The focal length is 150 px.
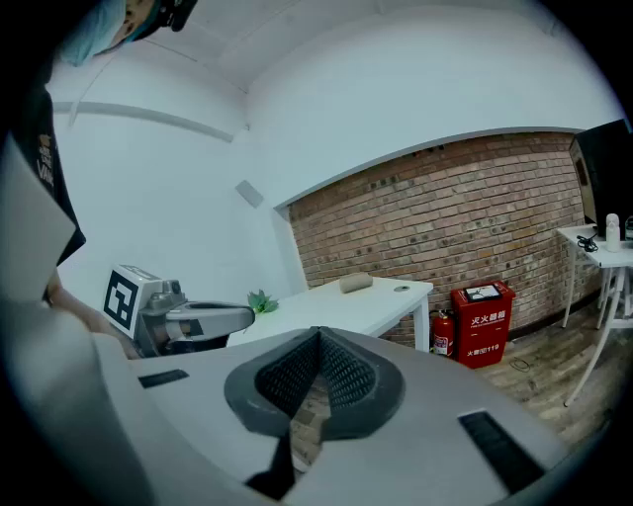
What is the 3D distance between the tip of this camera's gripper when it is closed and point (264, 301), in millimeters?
720

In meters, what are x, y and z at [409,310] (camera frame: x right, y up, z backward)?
(0.327, -0.206, -0.465)

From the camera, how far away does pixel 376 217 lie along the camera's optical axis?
37.52 inches

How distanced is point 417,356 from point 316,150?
1.162 metres

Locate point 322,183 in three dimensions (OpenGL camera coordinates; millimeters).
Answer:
(33, 480, -970)

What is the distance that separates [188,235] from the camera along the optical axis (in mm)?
693

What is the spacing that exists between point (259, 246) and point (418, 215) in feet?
3.613

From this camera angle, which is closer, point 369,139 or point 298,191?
point 369,139

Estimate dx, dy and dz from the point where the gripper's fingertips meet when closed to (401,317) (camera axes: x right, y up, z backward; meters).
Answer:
(0.285, -0.164, -0.335)

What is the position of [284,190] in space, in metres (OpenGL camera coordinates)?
(-0.262, 0.489, -1.095)

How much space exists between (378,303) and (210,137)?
5.217ft

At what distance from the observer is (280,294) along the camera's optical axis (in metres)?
1.085

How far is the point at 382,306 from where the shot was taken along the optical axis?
1.597 feet

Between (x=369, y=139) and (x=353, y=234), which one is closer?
(x=369, y=139)

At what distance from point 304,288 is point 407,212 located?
98.2cm

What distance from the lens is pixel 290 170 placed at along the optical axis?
104.5 centimetres

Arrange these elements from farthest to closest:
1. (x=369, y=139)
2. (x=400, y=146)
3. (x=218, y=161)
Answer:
1. (x=218, y=161)
2. (x=369, y=139)
3. (x=400, y=146)

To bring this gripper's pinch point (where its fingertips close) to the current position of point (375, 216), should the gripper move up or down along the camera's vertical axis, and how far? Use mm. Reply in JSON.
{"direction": "up", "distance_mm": 297}

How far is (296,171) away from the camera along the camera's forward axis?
1023 millimetres

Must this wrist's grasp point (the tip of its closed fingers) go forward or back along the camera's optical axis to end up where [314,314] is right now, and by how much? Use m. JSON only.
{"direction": "forward", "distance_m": 0.468}

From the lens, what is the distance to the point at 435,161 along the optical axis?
71.0 centimetres

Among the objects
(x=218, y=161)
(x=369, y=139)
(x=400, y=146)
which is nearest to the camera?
(x=400, y=146)

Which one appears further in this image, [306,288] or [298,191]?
[306,288]

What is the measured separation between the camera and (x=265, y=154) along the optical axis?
114.0 centimetres

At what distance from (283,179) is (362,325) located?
111.6 cm

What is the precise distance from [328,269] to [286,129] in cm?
120.7

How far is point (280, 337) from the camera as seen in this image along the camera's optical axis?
0.096m
